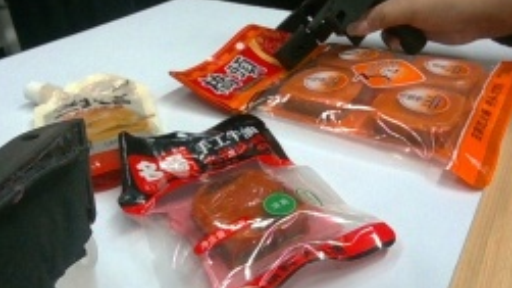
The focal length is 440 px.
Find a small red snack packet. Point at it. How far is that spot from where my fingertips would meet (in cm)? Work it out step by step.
Where the fingertips would meet: at (303, 152), depth: about 11.4 cm
Small red snack packet: at (251, 219), depth: about 22.0 cm
Forward = object depth - fingertip depth = 22.0 - 11.4 = 10.6 cm
Right of the fingertips: about -1.6 cm
Down from the fingertips: about 4.0 cm
Total distance = sqrt(forward^2 + right^2 + down^2) = sqrt(10.6^2 + (-1.6)^2 + 4.0^2) = 11.4 cm
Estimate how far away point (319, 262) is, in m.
0.224
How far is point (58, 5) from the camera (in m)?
2.315
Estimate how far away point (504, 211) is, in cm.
27.4
